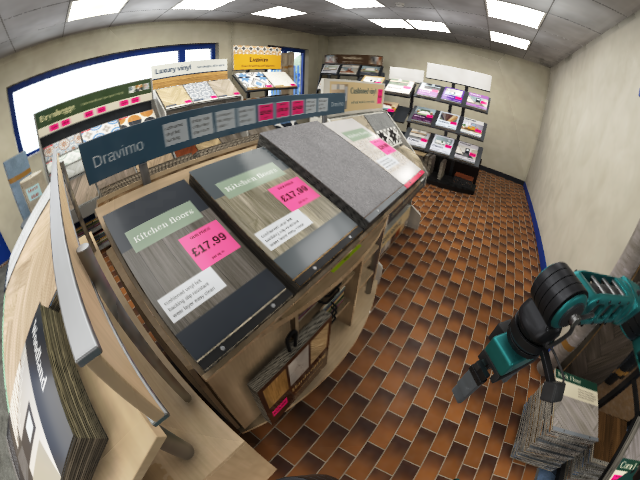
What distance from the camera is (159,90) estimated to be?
2.31 m

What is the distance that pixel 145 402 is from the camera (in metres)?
0.13

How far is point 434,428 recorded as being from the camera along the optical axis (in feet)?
3.35

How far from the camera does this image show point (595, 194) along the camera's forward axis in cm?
120.6

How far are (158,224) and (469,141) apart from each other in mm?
5624

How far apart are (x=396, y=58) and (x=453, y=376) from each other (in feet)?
18.91

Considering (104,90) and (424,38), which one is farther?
(424,38)

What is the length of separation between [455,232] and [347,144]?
2036 mm

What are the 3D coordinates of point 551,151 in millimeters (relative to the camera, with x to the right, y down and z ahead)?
(3312, -1266, 2593)

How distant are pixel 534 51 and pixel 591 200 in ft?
9.89

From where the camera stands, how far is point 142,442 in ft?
0.56

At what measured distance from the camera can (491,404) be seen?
107.6 cm

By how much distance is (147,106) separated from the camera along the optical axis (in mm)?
2296

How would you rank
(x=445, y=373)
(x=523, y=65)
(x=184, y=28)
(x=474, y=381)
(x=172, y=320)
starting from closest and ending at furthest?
(x=474, y=381) → (x=172, y=320) → (x=445, y=373) → (x=184, y=28) → (x=523, y=65)

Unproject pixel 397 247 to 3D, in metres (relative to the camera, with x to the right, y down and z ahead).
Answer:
(0.699, 0.068, 2.311)

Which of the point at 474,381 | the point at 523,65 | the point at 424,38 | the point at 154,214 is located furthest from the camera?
the point at 424,38

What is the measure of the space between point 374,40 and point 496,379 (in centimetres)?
635.7

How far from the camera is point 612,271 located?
74.3 cm

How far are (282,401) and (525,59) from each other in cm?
597.0

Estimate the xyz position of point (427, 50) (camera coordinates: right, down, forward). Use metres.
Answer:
(2.181, -3.845, 4.077)

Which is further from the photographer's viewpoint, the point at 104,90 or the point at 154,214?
the point at 104,90

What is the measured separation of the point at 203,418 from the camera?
0.47 meters

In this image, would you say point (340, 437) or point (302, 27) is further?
point (302, 27)
